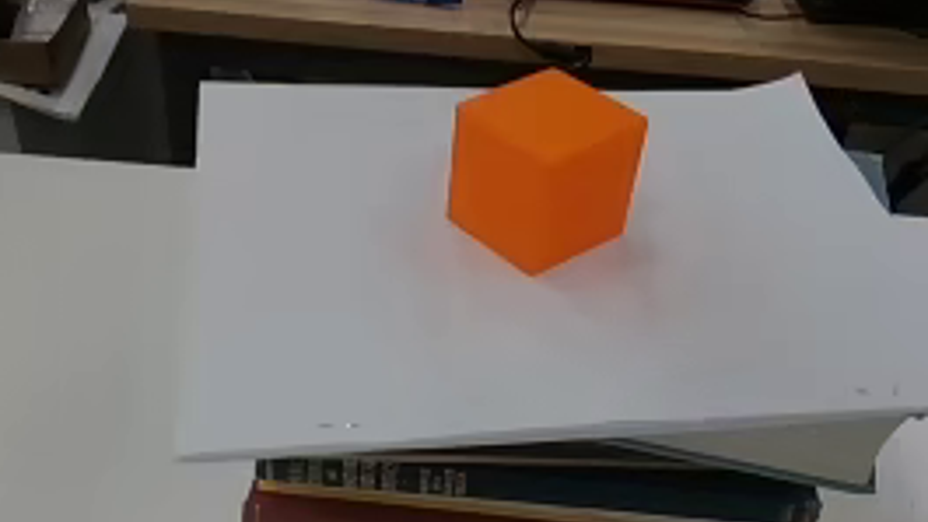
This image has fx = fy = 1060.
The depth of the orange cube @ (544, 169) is 36.8 centimetres.
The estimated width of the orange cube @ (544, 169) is 6.8 centimetres.
